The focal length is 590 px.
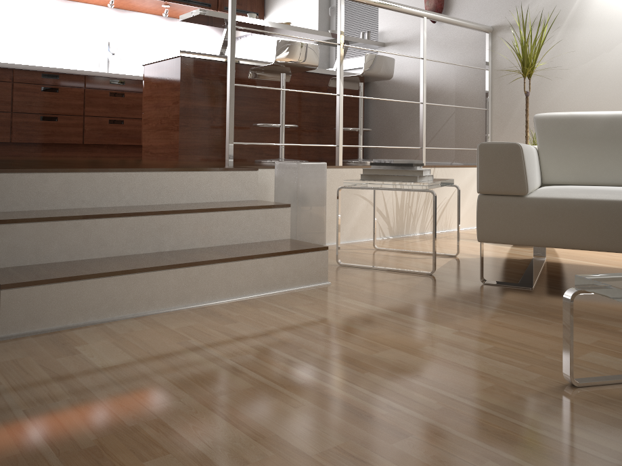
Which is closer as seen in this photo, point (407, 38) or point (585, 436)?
point (585, 436)

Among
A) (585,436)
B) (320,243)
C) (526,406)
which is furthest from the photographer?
(320,243)

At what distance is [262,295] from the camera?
87.9 inches

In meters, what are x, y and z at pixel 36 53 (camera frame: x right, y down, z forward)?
(-2.69, -1.75, 5.56)

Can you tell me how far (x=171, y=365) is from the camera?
1521mm

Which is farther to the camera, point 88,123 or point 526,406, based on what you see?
point 88,123

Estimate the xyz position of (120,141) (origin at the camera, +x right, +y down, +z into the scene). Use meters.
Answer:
(-1.82, -0.87, 5.59)

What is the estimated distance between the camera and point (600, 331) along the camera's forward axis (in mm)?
1878

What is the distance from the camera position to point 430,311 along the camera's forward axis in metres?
2.07

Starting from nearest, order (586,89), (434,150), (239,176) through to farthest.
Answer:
(239,176), (586,89), (434,150)

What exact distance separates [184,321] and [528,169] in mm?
1385

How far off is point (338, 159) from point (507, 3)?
1.94m

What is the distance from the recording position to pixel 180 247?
7.48 feet

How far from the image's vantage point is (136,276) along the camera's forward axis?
6.28 ft

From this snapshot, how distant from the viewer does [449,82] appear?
464 cm

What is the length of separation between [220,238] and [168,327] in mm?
621

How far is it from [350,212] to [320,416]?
2.33 meters

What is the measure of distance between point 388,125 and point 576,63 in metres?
1.73

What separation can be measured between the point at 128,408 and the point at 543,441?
805 millimetres

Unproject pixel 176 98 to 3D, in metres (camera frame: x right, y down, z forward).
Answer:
(-0.97, -0.96, 4.14)

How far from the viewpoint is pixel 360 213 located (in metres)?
3.58

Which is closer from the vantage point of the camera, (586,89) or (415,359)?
(415,359)

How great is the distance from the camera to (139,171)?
94.2 inches
